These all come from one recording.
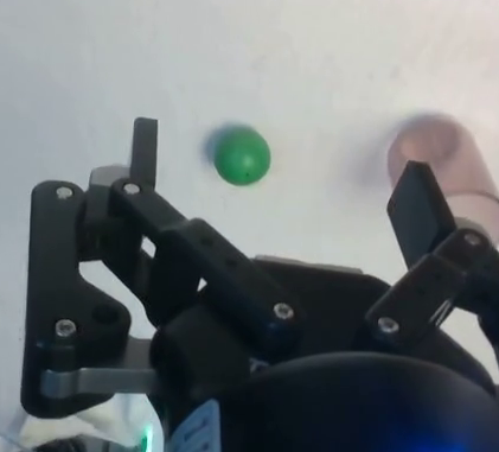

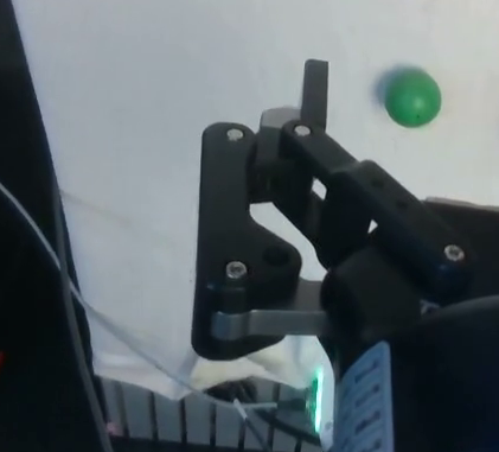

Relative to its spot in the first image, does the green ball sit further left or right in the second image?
right
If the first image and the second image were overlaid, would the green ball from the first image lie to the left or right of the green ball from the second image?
left
